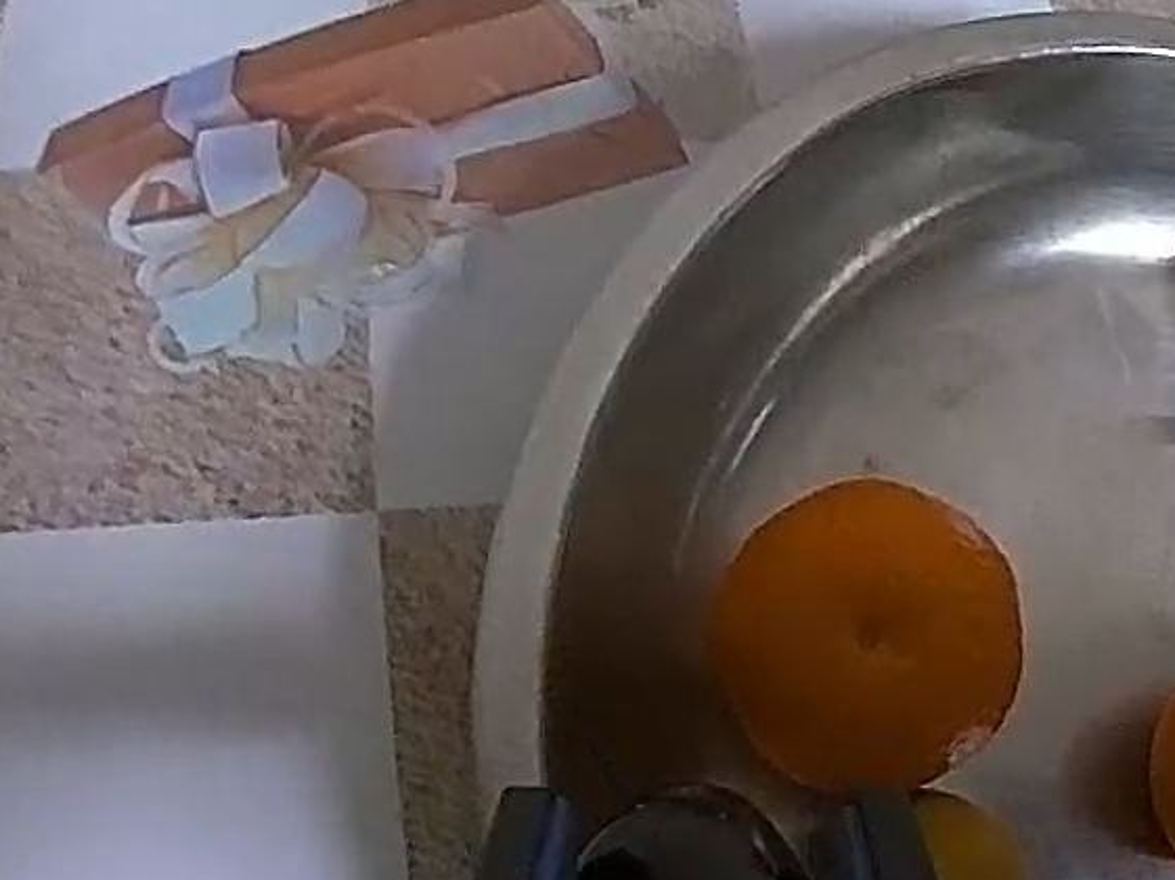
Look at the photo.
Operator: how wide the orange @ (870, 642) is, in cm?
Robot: I'd say 3.9 centimetres.
